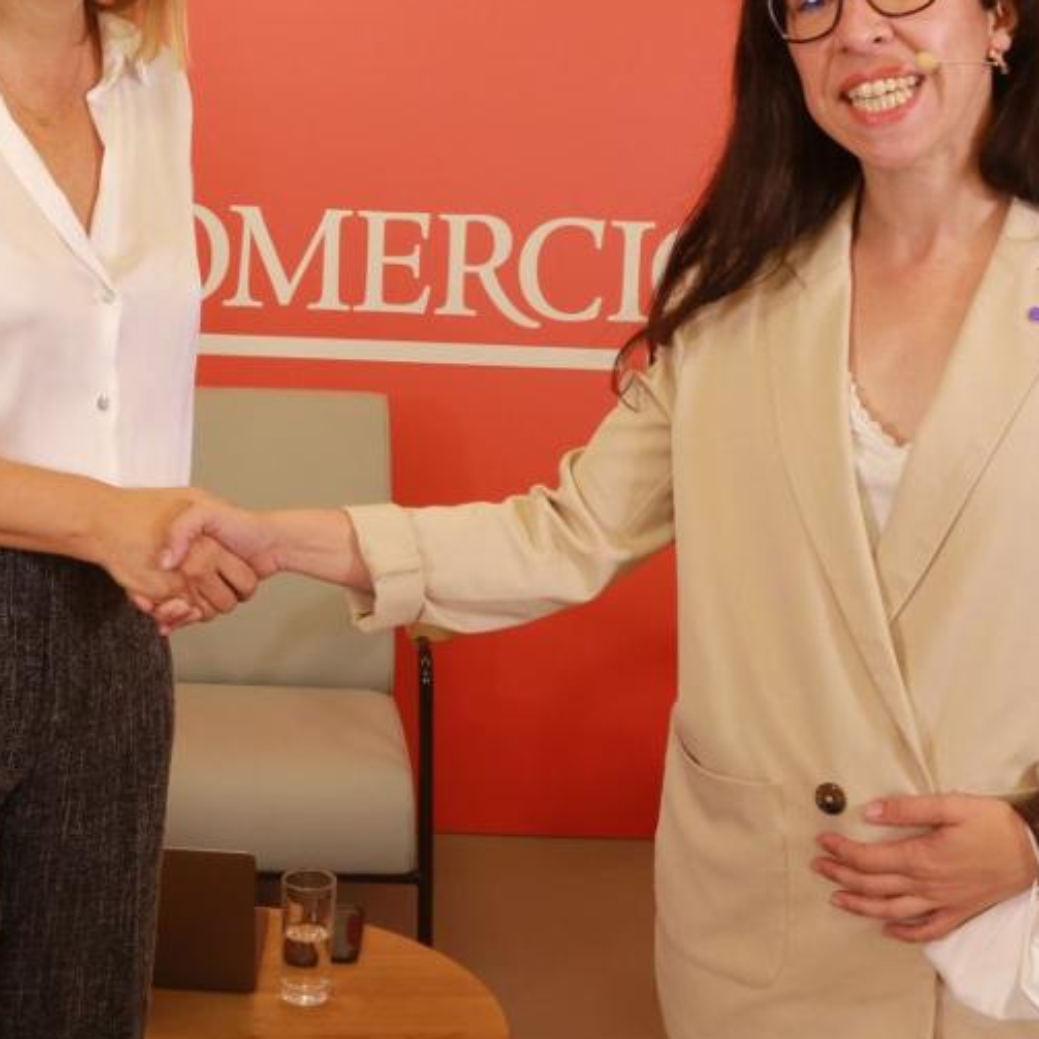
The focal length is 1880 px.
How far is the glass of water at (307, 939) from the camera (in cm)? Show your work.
Endpoints: (309, 870), (306, 1008)
Actual span ≈ 19.3 cm
Span in the image = √((309 − 306)² + (1008 − 870)²) = 138 px
Depth = focal length × actual span / span in the image = 1880 × 19.3 / 138 = 262.9 cm
